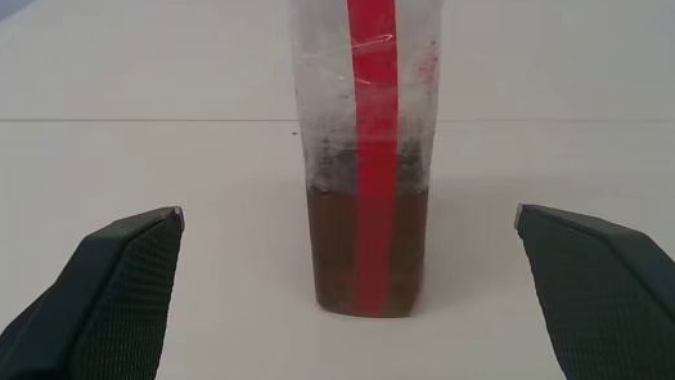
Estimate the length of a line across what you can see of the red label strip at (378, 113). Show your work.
Real size ≈ 1.2 cm
Edges: (356, 115), (397, 113)
Size in pixels = √((397 − 356)² + (115 − 113)²) = 41 px
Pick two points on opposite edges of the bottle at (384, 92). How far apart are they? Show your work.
Real size ≈ 4.3 cm
Edges: (297, 92), (437, 92)
Size in pixels = 437 − 297 = 140 px
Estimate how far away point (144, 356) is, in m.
0.078
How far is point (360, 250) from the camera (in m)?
0.181
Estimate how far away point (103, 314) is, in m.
0.065
